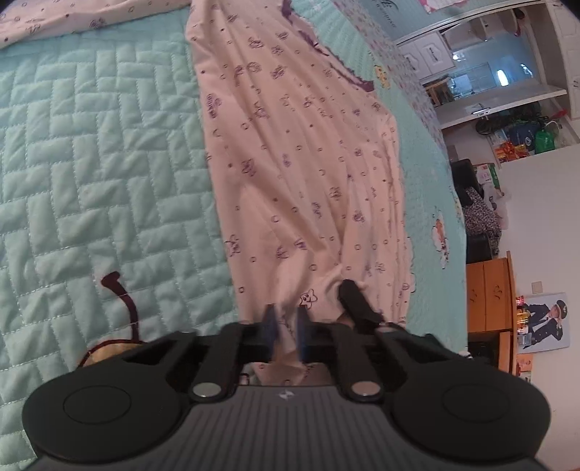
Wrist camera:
Point (168, 263) sits 12.9cm from the camera.
The z-distance from the camera to point (516, 240) is 145.8cm.
The camera sees point (482, 192) at a depth of 159.1cm.
Depth-wise, of point (319, 224) and point (190, 176), the nearer is point (190, 176).
Measured from the camera, point (345, 357) is 7.3cm away.
The estimated depth of point (502, 197) from the camera is 166.3cm.
The vector from point (190, 176) to point (345, 357) has a length of 13.0cm.
